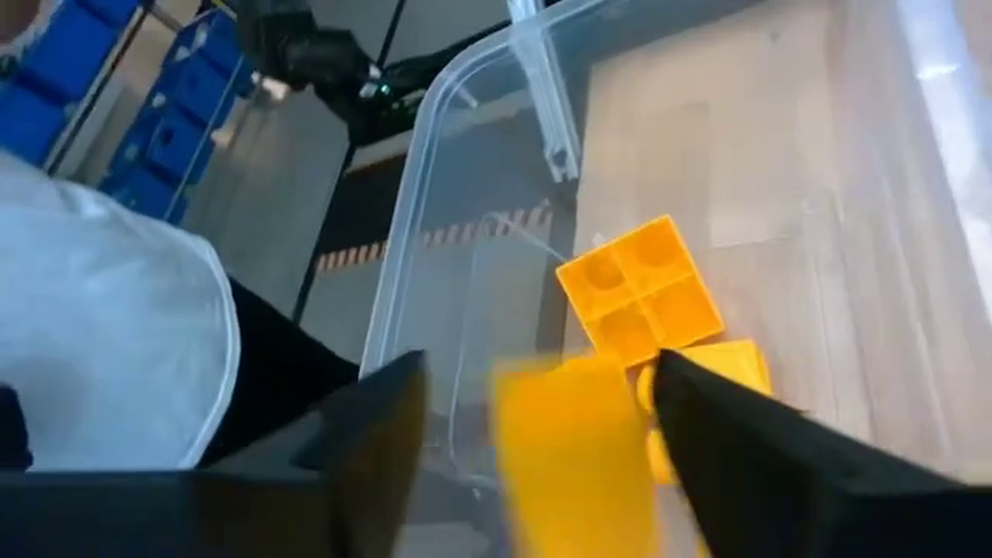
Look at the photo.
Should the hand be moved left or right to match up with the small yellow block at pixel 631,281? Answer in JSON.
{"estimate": "right"}
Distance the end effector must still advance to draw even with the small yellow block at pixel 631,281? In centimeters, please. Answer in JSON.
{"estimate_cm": 14.8}
